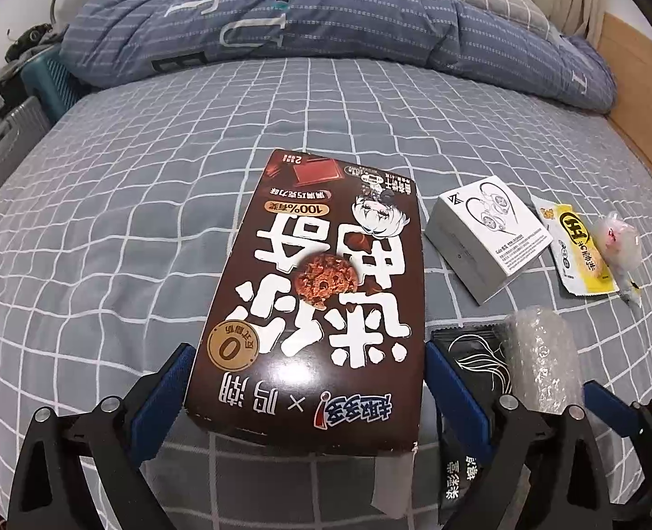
Compare the depth of the point at column 493, row 182 and the brown cookie box at column 311, row 300. Which is farther? -> the point at column 493, row 182
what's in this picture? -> A gripper's view of a bed with a big brown food box and a few smaller packages lying on it.
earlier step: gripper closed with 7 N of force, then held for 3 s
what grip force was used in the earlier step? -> 7 N
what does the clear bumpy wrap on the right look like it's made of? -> It looks like plastic bubble wrap.
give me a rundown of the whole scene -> A bed with a grey and white grid-patterned cover has several packaged items laid out on it. A large dark brown box with white Chinese characters is in the middle, with a small white box, a yellow and white packet, a black package and some clear bubble wrap to its right. Black and blue gripper fingers show along the bottom, and a rolled-up blue-grey quilt lies across the back.
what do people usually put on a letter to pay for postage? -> a stamp
Give me the range from the camera to the point at column 173, row 47. -> 17.5 inches
